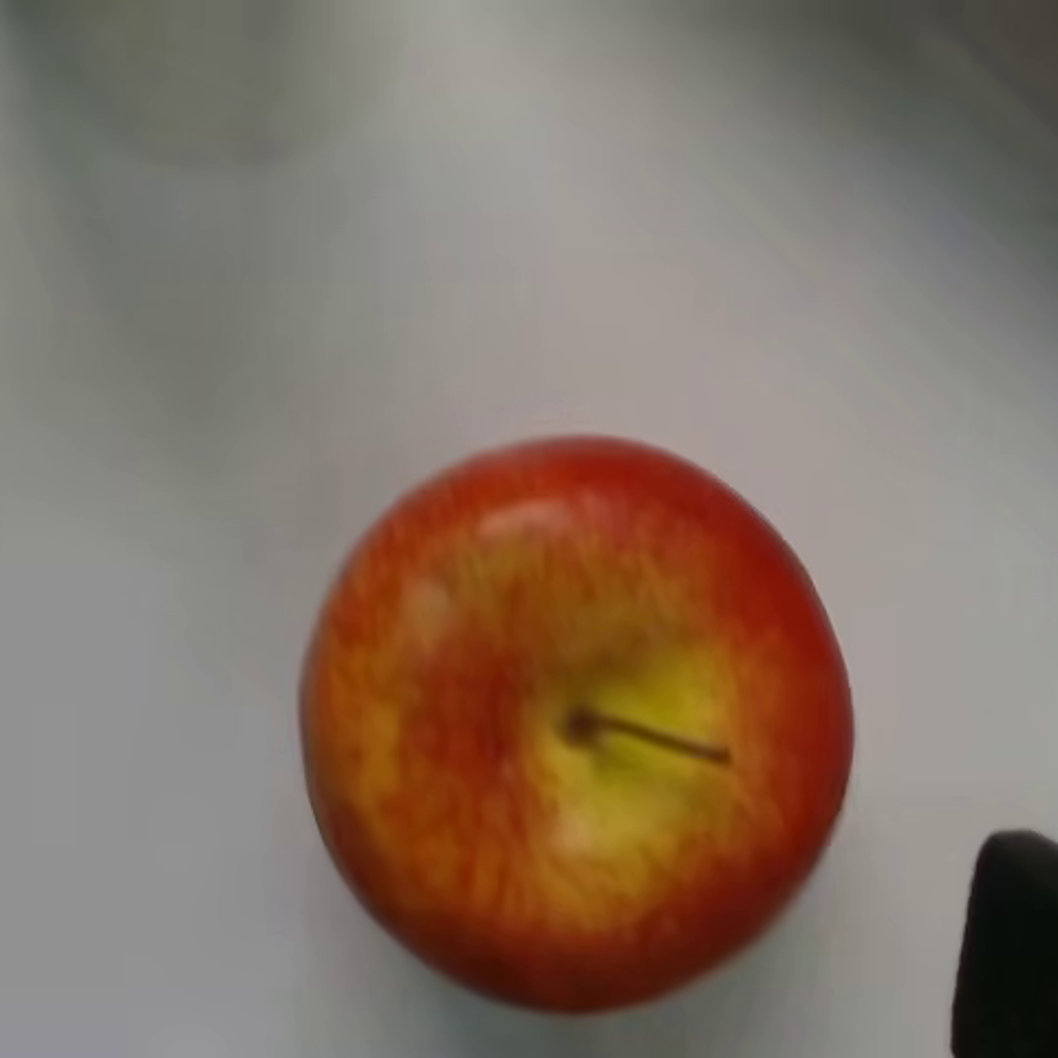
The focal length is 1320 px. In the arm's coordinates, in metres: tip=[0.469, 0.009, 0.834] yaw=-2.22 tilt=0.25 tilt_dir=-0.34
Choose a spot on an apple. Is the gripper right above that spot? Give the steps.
Apple: at (578, 719)
Spot straight below the gripper: (468, 717)
Error right in the picture: about 0.013 m
Error up in the picture: about -0.001 m
Picture right, in the arm's axes = (cos(yaw), sin(yaw)) = (cos(-2.22), sin(-2.22)) = (-0.605, -0.797)
Picture up, in the arm's axes = (-sin(yaw), cos(yaw)) = (0.797, -0.605)
Move = error right * picture right + error up * picture up = 0.013 * (-0.605, -0.797) + (-0.001) * (0.797, -0.605) = (-0.009, -0.010) m
Goal = tip + move = (0.469, 0.009) + (-0.009, -0.010) = (0.460, -0.001) m
Distance to move = sqrt((-0.009)^2 + (-0.010)^2) = 0.013 m
Lined up (within 0.02 m)? 0.013 < 0.02, so yes
